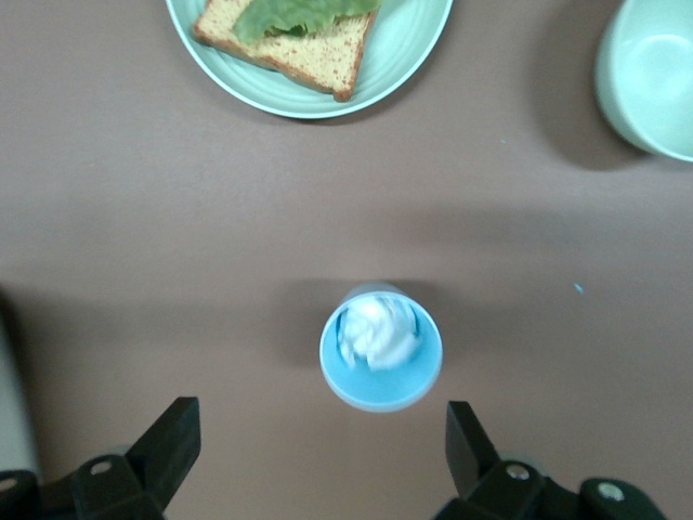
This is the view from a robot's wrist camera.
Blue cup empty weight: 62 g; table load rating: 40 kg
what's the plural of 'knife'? The plural of 'knife' is 'knives'.
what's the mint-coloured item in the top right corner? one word Bowl
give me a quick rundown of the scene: A grey-brown tabletop seen from above, with a light blue cup holding something white and crumpled or fluffy near the middle. At the top is a mint plate with a slice of bread and a green leaf on it, and a mint bowl sits at the top right. Two black gripper fingers are open at the bottom edge.
How far from the camera would you say the point at (135,237) is (cm)? Just the number. 33.4
The cup at pixel (379,388) is how far from the camera (cm)? Just the number. 28.6
At what distance from the camera does the point at (105,411) appear (cm)? Just the number. 36.0
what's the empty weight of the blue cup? 62 g
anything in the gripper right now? No, nothing
